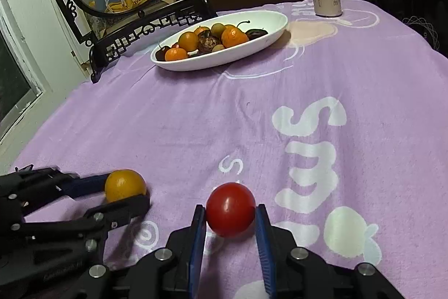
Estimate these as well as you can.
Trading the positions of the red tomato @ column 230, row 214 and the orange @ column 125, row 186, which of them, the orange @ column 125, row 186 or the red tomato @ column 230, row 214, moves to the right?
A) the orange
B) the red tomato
A) the orange
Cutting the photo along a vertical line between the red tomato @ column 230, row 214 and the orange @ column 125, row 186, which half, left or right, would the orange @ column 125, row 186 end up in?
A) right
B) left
B) left
